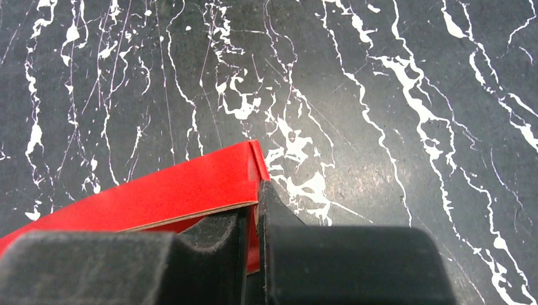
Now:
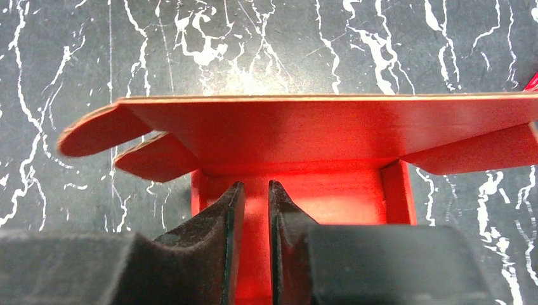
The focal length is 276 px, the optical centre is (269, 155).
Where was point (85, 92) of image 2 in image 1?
[155, 160]
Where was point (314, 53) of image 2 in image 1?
[340, 88]
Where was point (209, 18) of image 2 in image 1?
[242, 79]
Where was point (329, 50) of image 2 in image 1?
[354, 82]
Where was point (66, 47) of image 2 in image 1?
[138, 127]
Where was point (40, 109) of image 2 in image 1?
[125, 179]
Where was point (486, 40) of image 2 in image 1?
[522, 33]
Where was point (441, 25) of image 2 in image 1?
[467, 32]
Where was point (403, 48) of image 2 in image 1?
[428, 64]
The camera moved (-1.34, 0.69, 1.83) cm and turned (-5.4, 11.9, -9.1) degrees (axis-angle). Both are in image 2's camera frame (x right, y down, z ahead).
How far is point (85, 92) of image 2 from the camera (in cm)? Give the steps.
Same point in image 1: (155, 160)
Lens distortion: small
Corrected for the turn = (155, 160) rotated by (5.4, -11.9, 9.1) degrees = (83, 108)
Parallax in y = 108 - 92 = 16 px
Pixels from centre = 108 - 155 = -47 px
Depth = (focal length * move down - pixels from centre * move ahead) / parallax = (276 * 0.69 - (-47) * 1.83) / 16 = (190.44 - (-86.01)) / 16 = 276.45 / 16 = 17.3 cm
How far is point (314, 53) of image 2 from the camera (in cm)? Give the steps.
Same point in image 1: (340, 88)
Lens distortion: small
Corrected for the turn = (340, 88) rotated by (5.4, -11.9, 9.1) degrees = (294, 70)
Parallax in x = 294 - 314 = -20 px
Pixels from centre = 294 - 269 = 25 px
Depth = (focal length * move right - pixels from centre * move ahead) / parallax = (276 * (-1.34) - 25 * 1.83) / (-20) = (-369.84 - 45.75) / (-20) = -415.59 / (-20) = 20.8 cm
